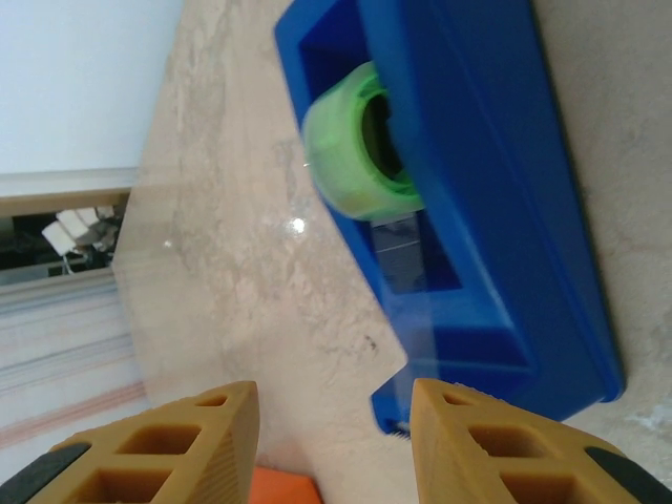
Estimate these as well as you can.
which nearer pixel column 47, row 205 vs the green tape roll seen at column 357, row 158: The green tape roll seen at column 357, row 158.
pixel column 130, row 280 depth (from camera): 75.0 centimeters.
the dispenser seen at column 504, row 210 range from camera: 11.1 centimeters.
